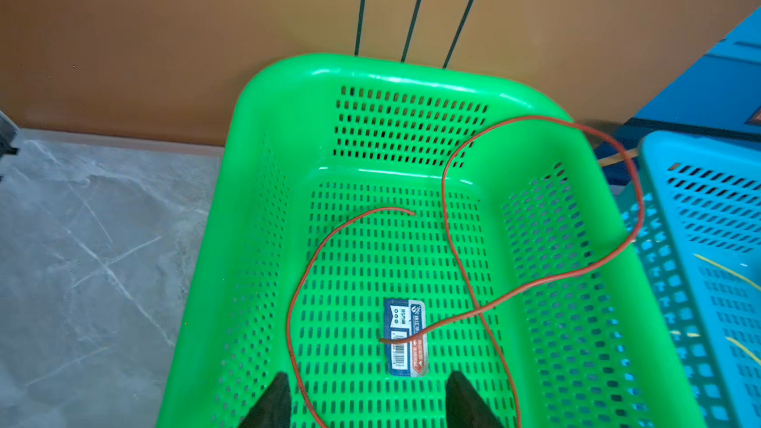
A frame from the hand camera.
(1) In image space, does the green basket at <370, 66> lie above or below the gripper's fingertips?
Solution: The green basket at <370, 66> appears above the gripper's fingertips in the picture.
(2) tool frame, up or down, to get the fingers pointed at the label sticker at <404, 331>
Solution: It's down.
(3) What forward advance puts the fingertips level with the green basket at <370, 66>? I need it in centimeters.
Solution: About 19.6 cm.
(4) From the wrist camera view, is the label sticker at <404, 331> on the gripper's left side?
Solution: no
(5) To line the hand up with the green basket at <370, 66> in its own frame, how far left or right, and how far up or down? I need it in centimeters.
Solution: It's 0.1 cm left and 8.2 cm up in the gripper's frame.
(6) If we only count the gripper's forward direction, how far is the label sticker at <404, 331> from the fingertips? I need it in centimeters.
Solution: Looks like 11.5 cm.
